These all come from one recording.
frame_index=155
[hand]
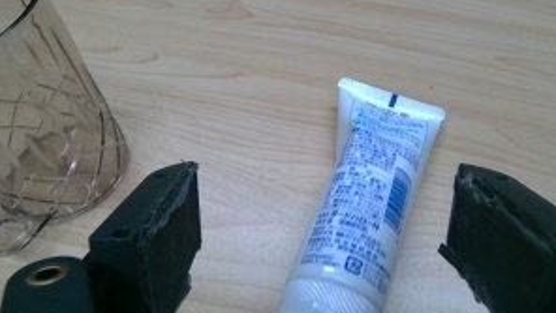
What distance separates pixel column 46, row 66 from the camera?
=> 0.164 m
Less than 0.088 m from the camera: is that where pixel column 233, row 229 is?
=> no
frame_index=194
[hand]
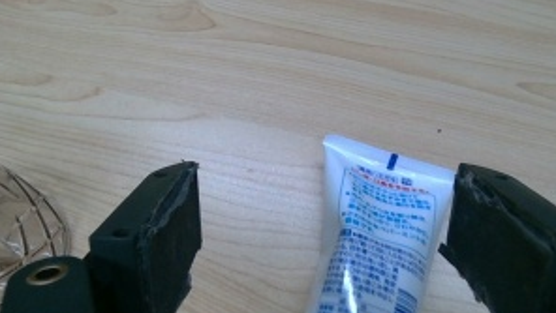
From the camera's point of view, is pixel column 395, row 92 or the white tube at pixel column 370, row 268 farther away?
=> pixel column 395, row 92
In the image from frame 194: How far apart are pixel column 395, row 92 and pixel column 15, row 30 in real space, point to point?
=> 0.235 m
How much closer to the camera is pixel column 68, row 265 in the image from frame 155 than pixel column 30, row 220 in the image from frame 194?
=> 0.095 m
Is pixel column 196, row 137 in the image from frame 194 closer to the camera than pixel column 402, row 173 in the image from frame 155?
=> no
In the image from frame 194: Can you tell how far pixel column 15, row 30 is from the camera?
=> 0.264 m
